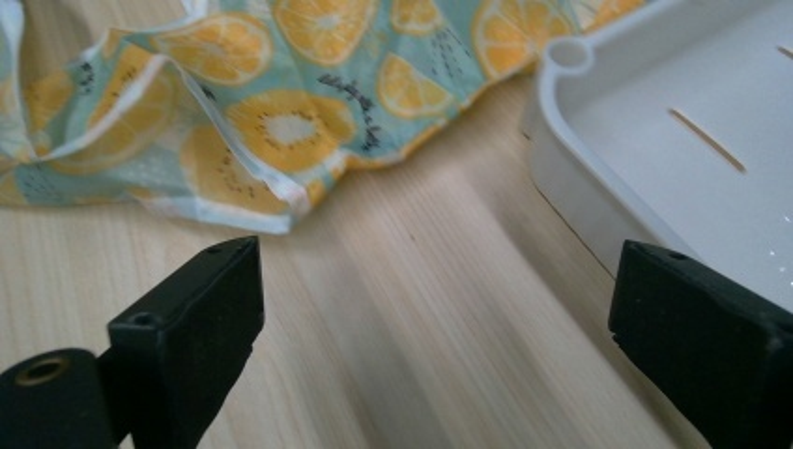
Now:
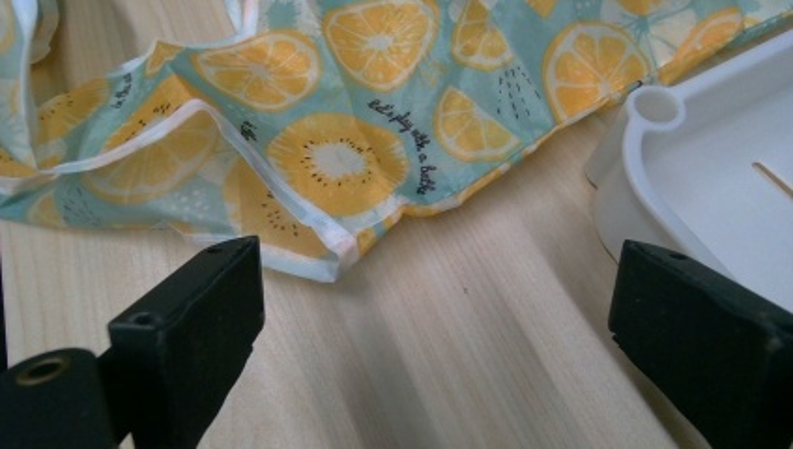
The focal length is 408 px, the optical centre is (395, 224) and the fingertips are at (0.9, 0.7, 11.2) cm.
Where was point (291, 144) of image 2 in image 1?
[246, 113]
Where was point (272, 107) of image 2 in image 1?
[227, 82]
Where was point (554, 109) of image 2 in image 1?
[484, 67]
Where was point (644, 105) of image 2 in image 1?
[557, 53]
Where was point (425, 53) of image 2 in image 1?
[368, 26]
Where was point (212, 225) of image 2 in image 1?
[170, 189]
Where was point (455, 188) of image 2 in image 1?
[398, 143]
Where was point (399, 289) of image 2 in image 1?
[350, 239]
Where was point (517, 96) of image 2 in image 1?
[449, 56]
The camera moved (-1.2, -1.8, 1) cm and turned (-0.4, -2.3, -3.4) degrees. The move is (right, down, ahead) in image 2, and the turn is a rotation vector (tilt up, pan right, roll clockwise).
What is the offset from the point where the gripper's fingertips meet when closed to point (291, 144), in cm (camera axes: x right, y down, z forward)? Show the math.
In image 1: (246, 113)
Lens distortion: small
Without the rotation = (246, 113) rotated by (0.4, 2.3, 3.4) degrees = (271, 103)
Disparity in y = 103 - 144 = -41 px
Pixels from centre = 103 - 224 = -121 px
Depth = (focal length × move down - pixels from centre × move ahead) / disparity = (408 × (-1.8) - (-121) × 1) / (-41) = (-734.4 - (-121)) / (-41) = -613.4 / (-41) = 15.0 cm
Right of the camera = (x - centre x) × depth / focal length = (291 - 395) × 15.0 / 408 = -3.8 cm
Down from the camera = (y - centre y) × depth / focal length = (144 - 224) × 15.0 / 408 = -2.9 cm
Offset = (right, down, depth) - fingertips = (-3.8, -2.9, 15.0) - (0.9, 0.7, 11.2) = (-4.7, -3.6, 3.8) cm
Would closing now pinch that exact spot? no
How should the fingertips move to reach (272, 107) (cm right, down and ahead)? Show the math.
In image 1: (227, 82)
Lens distortion: small
Without the rotation = (227, 82) rotated by (0.4, 2.3, 3.4) degrees = (254, 72)
Disparity in y = 72 - 107 = -35 px
Pixels from centre = 72 - 224 = -152 px
Depth = (focal length × move down - pixels from centre × move ahead) / disparity = (408 × (-1.8) - (-152) × 1) / (-35) = (-734.4 - (-152)) / (-35) = -582.4 / (-35) = 16.6 cm
Right of the camera = (x - centre x) × depth / focal length = (272 - 395) × 16.6 / 408 = -5.0 cm
Down from the camera = (y - centre y) × depth / focal length = (107 - 224) × 16.6 / 408 = -4.8 cm
Offset = (right, down, depth) - fingertips = (-5.0, -4.8, 16.6) - (0.9, 0.7, 11.2) = (-5.9, -5.5, 5.4) cm
Would closing now pinch that exact spot? no
